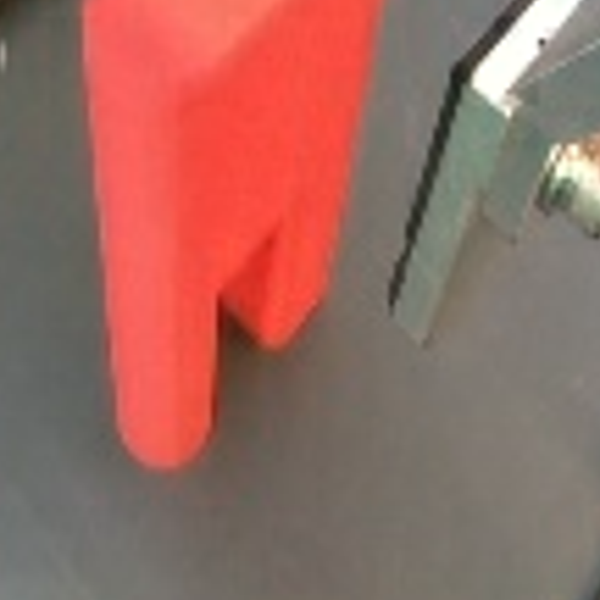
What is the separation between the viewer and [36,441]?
0.209 m

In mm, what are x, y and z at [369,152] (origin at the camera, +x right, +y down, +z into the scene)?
(19, -32, 259)

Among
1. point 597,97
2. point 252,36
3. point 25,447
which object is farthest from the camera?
point 25,447

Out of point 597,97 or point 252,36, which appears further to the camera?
point 252,36

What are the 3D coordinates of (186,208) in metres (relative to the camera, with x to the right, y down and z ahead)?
(-0.020, -0.012, 0.147)

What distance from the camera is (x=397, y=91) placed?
0.884 ft

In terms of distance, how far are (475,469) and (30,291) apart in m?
0.118

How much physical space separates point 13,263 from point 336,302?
0.087 metres

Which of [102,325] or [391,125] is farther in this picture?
[391,125]

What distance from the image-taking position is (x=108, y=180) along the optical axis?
147 mm

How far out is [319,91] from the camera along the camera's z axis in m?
0.167

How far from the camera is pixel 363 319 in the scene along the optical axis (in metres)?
0.235

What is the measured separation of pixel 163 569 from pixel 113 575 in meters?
0.012

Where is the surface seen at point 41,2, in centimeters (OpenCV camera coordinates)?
(-8.3, -7.2, 27.0)

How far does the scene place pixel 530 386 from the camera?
23.3cm

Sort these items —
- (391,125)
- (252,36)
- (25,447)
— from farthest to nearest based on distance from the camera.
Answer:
(391,125) → (25,447) → (252,36)

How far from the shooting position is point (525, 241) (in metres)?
0.251

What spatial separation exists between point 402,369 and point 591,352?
50 mm

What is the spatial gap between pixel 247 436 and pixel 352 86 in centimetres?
7.3

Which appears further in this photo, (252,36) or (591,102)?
(252,36)

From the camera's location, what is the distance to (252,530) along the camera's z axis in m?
0.208

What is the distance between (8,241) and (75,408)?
4.4 centimetres

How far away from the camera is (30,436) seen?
8.27 inches
